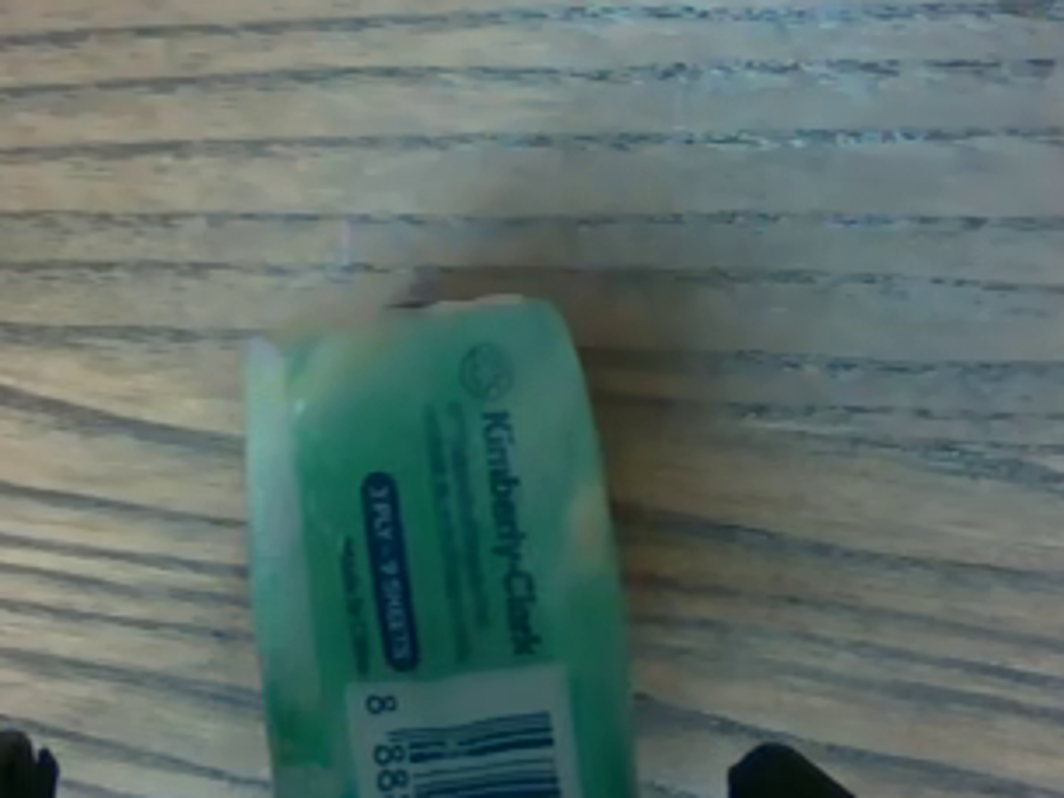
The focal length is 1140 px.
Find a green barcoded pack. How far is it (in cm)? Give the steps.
Pixel: (439, 600)
Endpoints: (265, 690), (627, 651)
Size in the image = √((627 - 265)² + (690 - 651)²) = 364 px
Real size ≈ 2.7 cm
Distance = focal length · real size / size in the image = 1140 · 2.7 / 364 = 8.5 cm
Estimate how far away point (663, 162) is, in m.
0.128
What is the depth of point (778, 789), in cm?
8.4
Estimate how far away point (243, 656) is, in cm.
13.9
